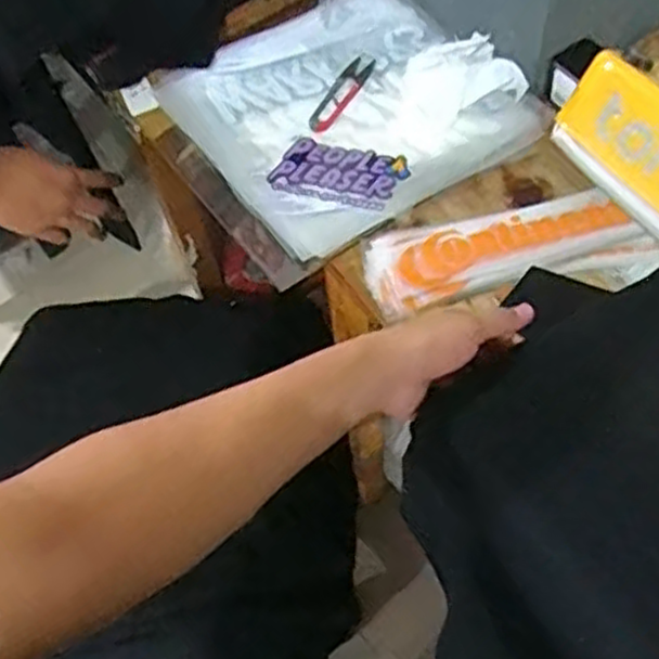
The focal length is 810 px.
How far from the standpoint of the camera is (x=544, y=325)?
677 millimetres

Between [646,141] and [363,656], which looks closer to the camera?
[646,141]

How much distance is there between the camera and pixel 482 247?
75.7cm

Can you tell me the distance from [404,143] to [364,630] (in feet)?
2.83

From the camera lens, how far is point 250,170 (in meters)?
0.83

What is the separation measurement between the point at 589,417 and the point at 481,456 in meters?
0.10

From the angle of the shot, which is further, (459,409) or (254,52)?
(254,52)

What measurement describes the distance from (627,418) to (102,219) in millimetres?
667

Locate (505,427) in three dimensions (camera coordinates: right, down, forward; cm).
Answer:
(15.1, 8.4, 69.1)

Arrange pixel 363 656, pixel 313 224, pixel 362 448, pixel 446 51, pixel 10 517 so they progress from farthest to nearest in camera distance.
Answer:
pixel 363 656
pixel 362 448
pixel 446 51
pixel 313 224
pixel 10 517

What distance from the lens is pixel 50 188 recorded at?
933mm

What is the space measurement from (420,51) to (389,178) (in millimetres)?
169

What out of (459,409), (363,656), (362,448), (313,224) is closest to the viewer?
(459,409)

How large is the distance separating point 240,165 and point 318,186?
0.09 m

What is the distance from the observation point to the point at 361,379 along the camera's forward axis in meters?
0.50

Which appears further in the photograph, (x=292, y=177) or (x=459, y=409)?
(x=292, y=177)

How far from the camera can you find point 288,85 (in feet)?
2.94

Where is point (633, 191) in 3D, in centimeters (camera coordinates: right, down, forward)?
(11.7, -5.3, 31.1)

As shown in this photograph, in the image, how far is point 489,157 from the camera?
82.0 centimetres

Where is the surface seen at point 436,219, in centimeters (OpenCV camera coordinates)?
(10.7, -11.0, 80.9)

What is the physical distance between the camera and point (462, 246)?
75.8 centimetres

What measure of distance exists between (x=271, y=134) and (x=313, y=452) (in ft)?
1.52

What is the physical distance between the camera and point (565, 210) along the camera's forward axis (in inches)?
30.33
